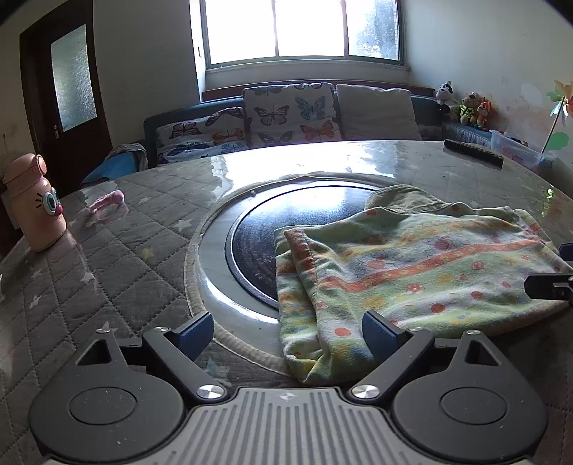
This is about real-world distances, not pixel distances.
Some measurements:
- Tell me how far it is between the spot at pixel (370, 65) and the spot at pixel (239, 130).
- 1.67 metres.
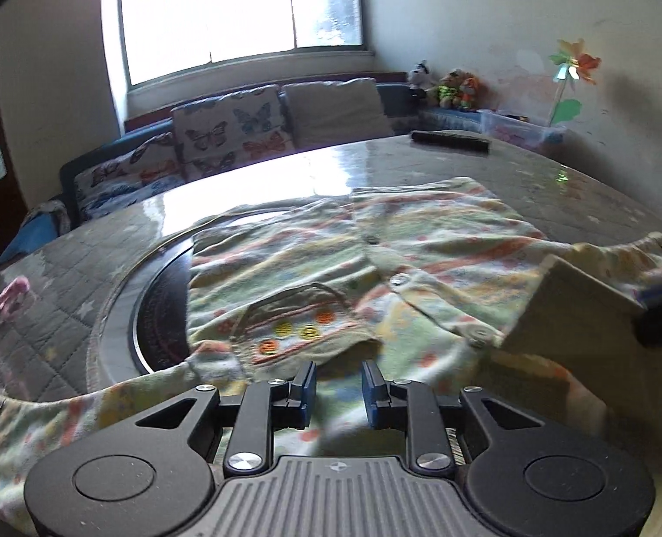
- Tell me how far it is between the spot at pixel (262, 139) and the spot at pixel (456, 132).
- 1.20 metres.
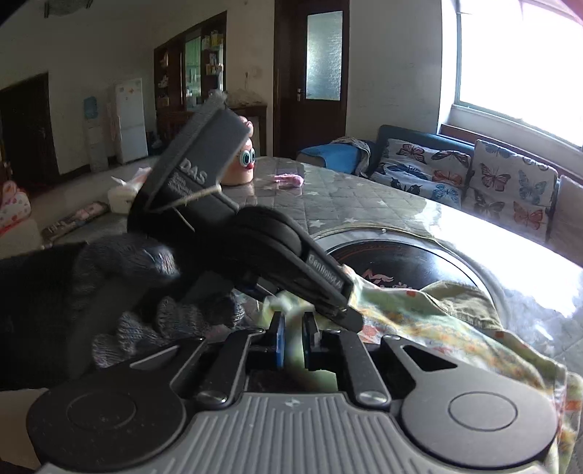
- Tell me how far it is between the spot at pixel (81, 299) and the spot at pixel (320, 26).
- 3.03 metres.
